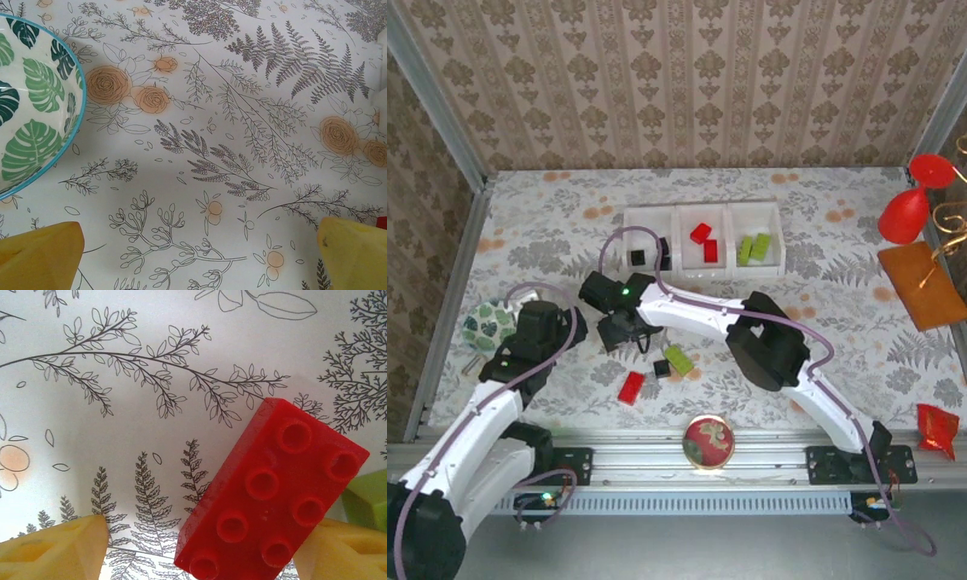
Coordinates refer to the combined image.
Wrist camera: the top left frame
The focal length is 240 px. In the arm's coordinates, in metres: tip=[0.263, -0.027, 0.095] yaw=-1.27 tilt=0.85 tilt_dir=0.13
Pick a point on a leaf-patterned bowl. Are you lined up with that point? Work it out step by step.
Leaf-patterned bowl: pixel (36, 102)
Where the gripper would land, going straight down: (177, 235)
Gap right in the picture ≈ -0.109 m
Gap up in the picture ≈ 0.093 m
Picture right, in the arm's axes = (cos(yaw), sin(yaw)) = (cos(-1.27), sin(-1.27)) = (0.296, -0.955)
Picture up, in the arm's axes = (-sin(yaw), cos(yaw)) = (0.955, 0.296)
Move = gap right × picture right + gap up × picture up = -0.109 × (0.296, -0.955) + 0.093 × (0.955, 0.296) = (0.057, 0.132) m
New position = tip + move = (0.263, -0.027) + (0.057, 0.132) = (0.320, 0.105) m
Distance to move = √(0.057² + 0.132²) = 0.144 m
Lined up (within 0.02 m)? 0.144 ≥ 0.02, so no
